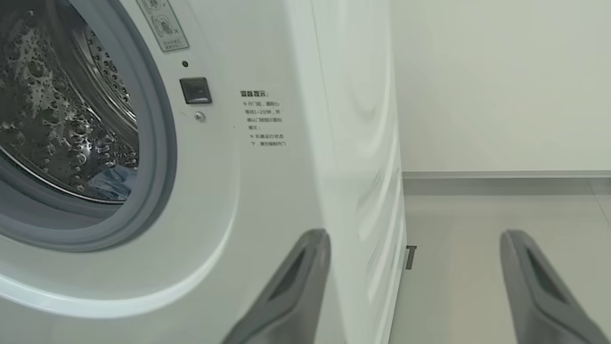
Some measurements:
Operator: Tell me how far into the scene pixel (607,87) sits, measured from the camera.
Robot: 837 millimetres, roughly.
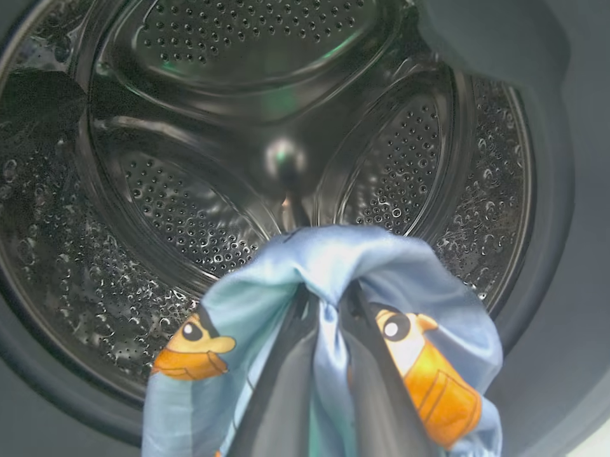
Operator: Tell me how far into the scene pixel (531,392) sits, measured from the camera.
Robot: 164 millimetres, roughly.
